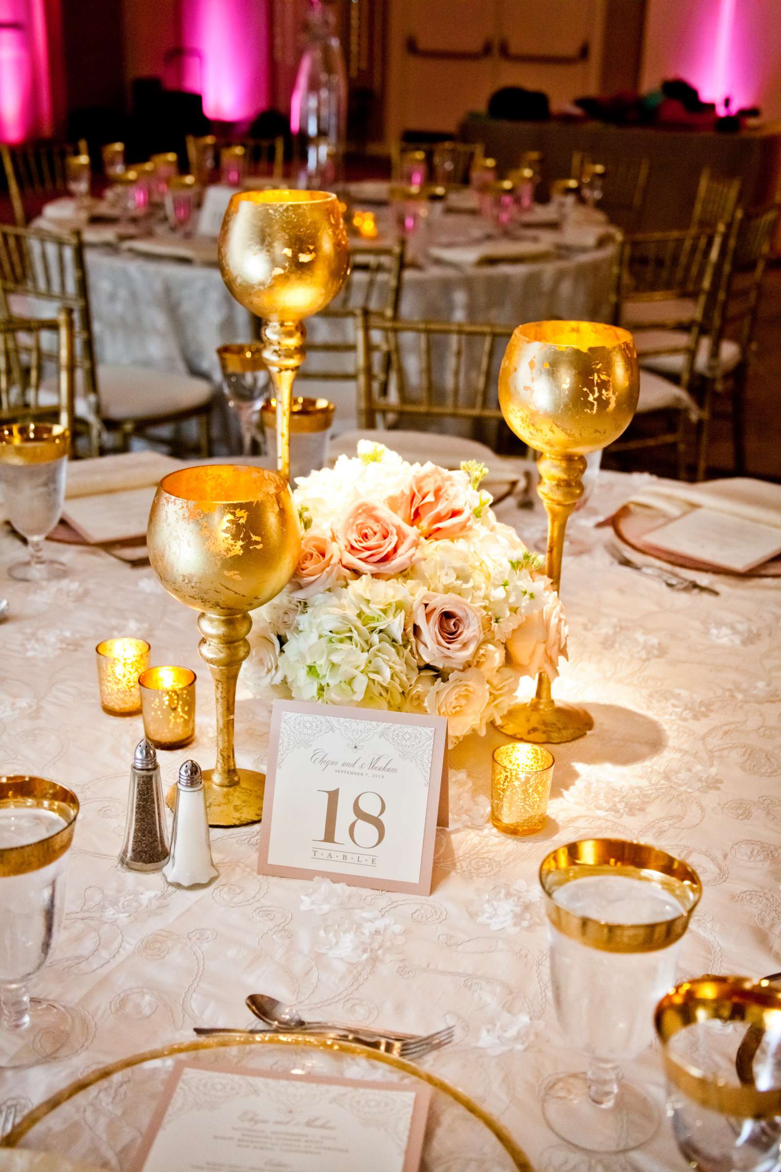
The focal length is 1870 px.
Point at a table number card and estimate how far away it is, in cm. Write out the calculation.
Position in the image: (354, 796)
Endpoints: (269, 756), (433, 833)
Apparent span = sqrt((433 - 269)^2 + (833 - 756)^2) = 181 px
Real span ≈ 12.7 cm
Depth = focal length * real span / apparent span = 1870 * 12.7 / 181 = 131.2 cm
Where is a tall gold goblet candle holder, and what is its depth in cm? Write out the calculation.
Position in the image: (562, 427)
Endpoints: (541, 740), (573, 321)
Apparent span = sqrt((573 - 541)^2 + (740 - 321)^2) = 420 px
Real span ≈ 32.2 cm
Depth = focal length * real span / apparent span = 1870 * 32.2 / 420 = 143.4 cm
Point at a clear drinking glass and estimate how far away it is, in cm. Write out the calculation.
Position in the image: (610, 979)
Endpoints: (596, 1150), (622, 841)
Apparent span = sqrt((622 - 596)^2 + (1150 - 841)^2) = 310 px
Real span ≈ 18.1 cm
Depth = focal length * real span / apparent span = 1870 * 18.1 / 310 = 109.2 cm
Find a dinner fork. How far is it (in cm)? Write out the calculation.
Position in the image: (370, 1042)
Endpoints: (195, 1030), (447, 1044)
Apparent span = sqrt((447 - 195)^2 + (1044 - 1030)^2) = 252 px
Real span ≈ 15.5 cm
Depth = focal length * real span / apparent span = 1870 * 15.5 / 252 = 115.0 cm
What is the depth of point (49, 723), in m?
1.512
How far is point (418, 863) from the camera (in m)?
1.298
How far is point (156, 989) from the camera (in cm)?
119.3
